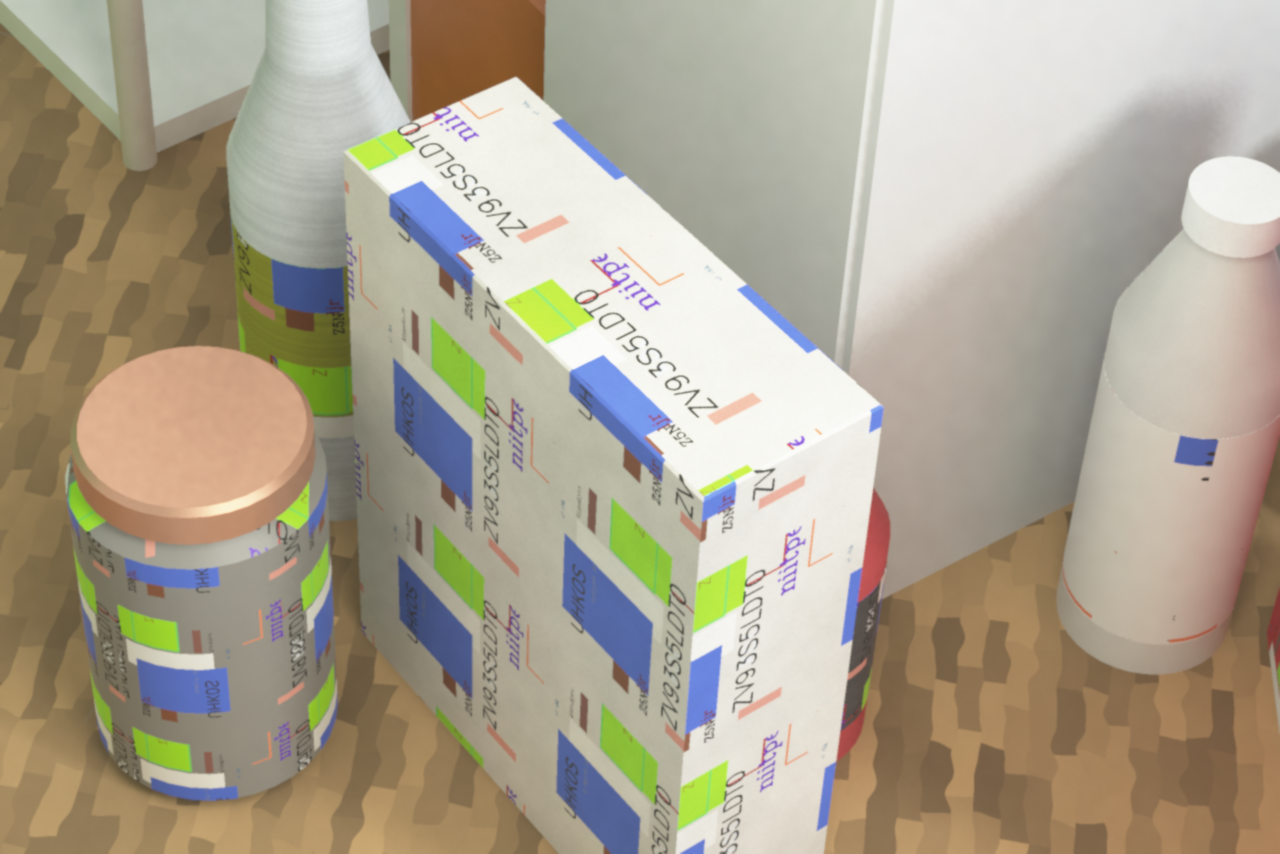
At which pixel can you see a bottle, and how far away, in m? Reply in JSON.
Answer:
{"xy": [1181, 434], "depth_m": 0.922}

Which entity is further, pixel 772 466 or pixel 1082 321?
pixel 1082 321

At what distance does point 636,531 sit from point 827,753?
0.400 ft

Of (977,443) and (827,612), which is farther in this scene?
(977,443)

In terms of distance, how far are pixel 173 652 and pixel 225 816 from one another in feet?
0.249

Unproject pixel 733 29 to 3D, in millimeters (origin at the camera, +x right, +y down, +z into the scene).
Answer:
(27, -116, 895)

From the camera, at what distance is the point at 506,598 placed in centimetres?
88.9

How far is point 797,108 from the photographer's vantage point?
88.1 centimetres

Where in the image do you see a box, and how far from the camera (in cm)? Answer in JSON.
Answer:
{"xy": [598, 491], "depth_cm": 81.0}

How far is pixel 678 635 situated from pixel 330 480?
243mm

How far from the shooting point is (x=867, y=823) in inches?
37.46

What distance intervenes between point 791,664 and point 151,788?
222 millimetres

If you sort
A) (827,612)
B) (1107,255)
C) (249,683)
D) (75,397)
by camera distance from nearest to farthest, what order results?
(827,612) → (249,683) → (1107,255) → (75,397)

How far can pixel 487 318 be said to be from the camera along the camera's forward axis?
2.696ft

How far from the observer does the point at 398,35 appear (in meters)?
1.120

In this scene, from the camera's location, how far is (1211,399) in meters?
0.910

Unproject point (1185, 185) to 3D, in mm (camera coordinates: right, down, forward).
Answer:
(173, -76, 968)

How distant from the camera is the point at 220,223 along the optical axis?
113.7 centimetres

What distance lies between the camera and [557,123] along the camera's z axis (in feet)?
2.836
